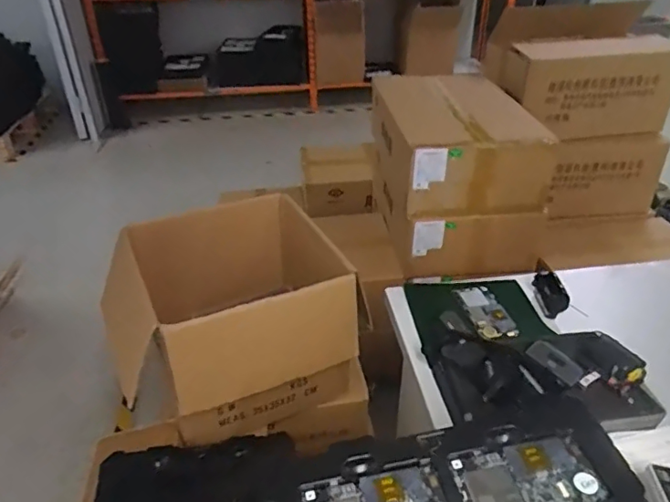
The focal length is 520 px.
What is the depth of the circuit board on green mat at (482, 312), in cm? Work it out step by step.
Edge pixels: (453, 291), (518, 334)
Actual span ≈ 12.8 cm
Span in the image = √((518 - 453)² + (334 - 291)²) = 78 px
Distance = focal length · actual span / span in the image = 520 · 12.8 / 78 = 85.3 cm
